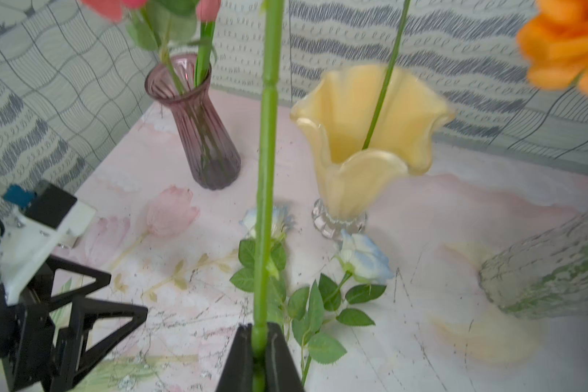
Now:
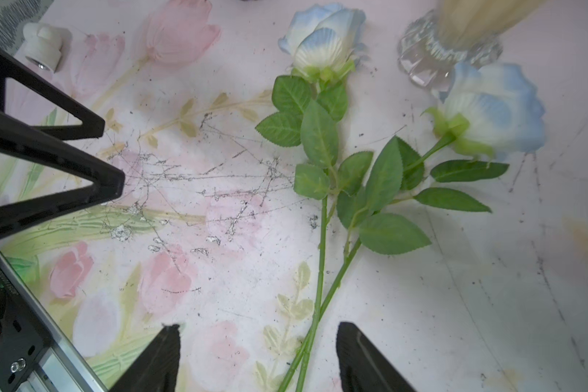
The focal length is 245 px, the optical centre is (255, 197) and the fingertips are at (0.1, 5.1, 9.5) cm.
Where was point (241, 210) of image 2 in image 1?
[225, 345]
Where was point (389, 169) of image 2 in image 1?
[316, 302]
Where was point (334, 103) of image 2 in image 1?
[278, 258]
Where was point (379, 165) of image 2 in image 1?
[311, 298]
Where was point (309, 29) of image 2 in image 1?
[256, 219]
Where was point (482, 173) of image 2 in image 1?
[370, 295]
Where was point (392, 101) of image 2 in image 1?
[314, 249]
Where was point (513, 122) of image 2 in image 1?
[374, 266]
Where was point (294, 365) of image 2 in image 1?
out of view
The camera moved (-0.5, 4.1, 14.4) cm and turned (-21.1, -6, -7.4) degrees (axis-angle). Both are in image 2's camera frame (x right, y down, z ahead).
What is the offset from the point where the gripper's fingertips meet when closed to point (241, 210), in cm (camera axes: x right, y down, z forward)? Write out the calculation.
Same point in image 1: (225, 345)
Lens distortion: small, but non-square pixels can throw off triangulation
Estimated depth ≈ 27.3 cm
Right of the camera = (x - centre x) * depth / focal length = (241 - 255) * 27.3 / 245 = -1.6 cm
Down from the camera = (y - centre y) * depth / focal length = (210 - 197) * 27.3 / 245 = 1.4 cm
From the fingertips = (right, down, depth) - fingertips = (-1.6, 1.4, 27.3) - (0.1, 5.1, 9.5) = (-1.7, -3.7, 17.8) cm
If I closed now, would that point be between the fingertips? no
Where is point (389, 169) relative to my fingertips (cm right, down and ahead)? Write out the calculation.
Same point in image 1: (316, 302)
Lens distortion: small
Without the rotation = (316, 302) rotated by (21.1, 6, 7.4) degrees = (330, 216)
Shift in x = 330 - 389 = -59 px
Pixels from centre = 330 - 255 = 75 px
Depth = (focal length * move right - pixels from centre * move ahead) / shift = (245 * (-0.5) - 75 * 14.4) / (-59) = (-122.5 - 1080) / (-59) = -1202.5 / (-59) = 20.4 cm
Right of the camera = (x - centre x) * depth / focal length = (389 - 255) * 20.4 / 245 = 11.2 cm
Down from the camera = (y - centre y) * depth / focal length = (169 - 197) * 20.4 / 245 = -2.3 cm
From the fingertips = (right, down, depth) - fingertips = (11.2, -2.3, 20.4) - (0.1, 5.1, 9.5) = (11.1, -7.4, 10.9) cm
If I closed now, would that point be between the fingertips? no
